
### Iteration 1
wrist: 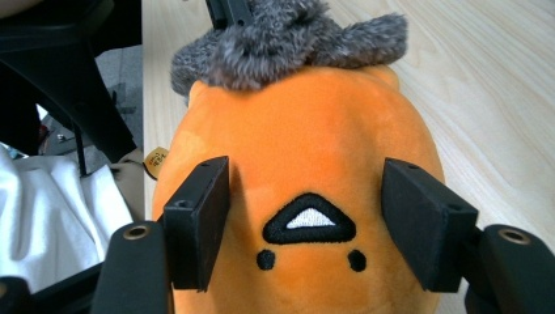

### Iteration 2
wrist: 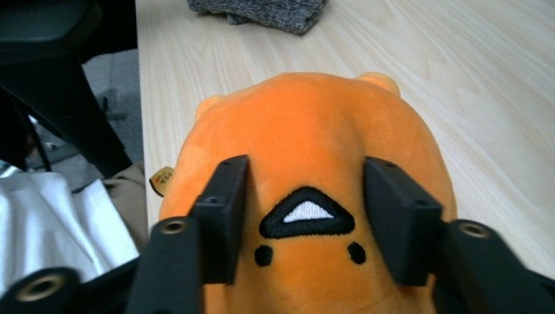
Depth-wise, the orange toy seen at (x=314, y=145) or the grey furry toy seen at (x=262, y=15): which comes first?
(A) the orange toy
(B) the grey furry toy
(A)
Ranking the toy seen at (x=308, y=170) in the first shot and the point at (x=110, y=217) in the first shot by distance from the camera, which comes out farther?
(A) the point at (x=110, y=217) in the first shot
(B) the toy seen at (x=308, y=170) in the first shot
(A)
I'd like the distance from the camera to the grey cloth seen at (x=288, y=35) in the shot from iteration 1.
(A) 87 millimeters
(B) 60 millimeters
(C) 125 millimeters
(C)
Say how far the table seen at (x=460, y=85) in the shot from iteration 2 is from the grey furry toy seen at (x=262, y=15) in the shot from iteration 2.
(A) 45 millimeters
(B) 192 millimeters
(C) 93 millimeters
(B)
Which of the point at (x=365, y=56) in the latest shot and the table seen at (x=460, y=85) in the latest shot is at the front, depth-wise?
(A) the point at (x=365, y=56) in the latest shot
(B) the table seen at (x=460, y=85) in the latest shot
(B)
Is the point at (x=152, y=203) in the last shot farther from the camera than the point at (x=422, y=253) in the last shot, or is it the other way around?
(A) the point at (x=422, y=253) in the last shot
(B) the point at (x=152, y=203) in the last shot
(B)
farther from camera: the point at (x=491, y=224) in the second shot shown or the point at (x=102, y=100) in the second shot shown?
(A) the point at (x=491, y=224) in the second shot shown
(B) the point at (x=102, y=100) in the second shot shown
(B)
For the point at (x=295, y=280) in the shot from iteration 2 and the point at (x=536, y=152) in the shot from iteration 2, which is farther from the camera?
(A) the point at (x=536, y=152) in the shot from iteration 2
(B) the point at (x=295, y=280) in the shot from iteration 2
(A)
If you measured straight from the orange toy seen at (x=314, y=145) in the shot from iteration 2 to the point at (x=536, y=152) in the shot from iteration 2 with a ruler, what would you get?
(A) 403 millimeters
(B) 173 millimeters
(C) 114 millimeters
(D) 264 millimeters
(B)
